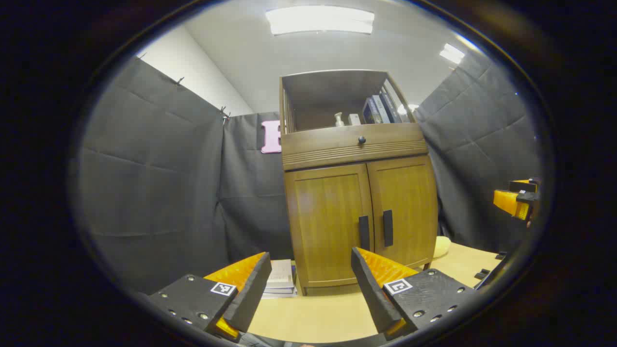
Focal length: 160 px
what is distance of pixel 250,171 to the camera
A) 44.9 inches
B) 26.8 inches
A
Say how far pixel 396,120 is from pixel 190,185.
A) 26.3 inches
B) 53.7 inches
B
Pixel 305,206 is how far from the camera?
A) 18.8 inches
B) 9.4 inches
A
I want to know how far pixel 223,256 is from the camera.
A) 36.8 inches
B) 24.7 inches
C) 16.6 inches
A
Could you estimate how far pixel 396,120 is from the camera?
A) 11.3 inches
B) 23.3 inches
B
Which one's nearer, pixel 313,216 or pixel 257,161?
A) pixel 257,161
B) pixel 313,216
B
